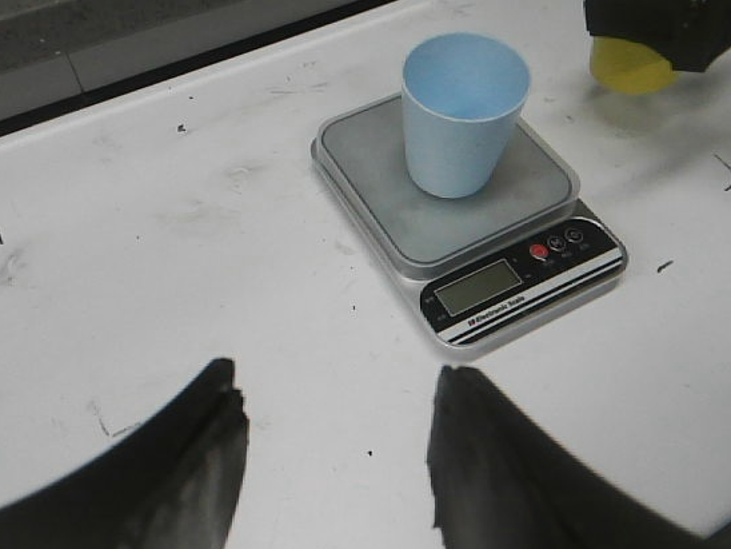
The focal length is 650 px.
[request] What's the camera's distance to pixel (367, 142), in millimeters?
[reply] 464 mm
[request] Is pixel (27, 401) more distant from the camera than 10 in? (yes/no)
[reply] yes
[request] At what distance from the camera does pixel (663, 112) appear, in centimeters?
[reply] 53.8 cm
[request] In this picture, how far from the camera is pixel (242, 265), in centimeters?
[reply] 45.0 cm
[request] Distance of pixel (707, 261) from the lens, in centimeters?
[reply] 45.8 cm
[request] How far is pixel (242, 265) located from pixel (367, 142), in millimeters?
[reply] 124 mm
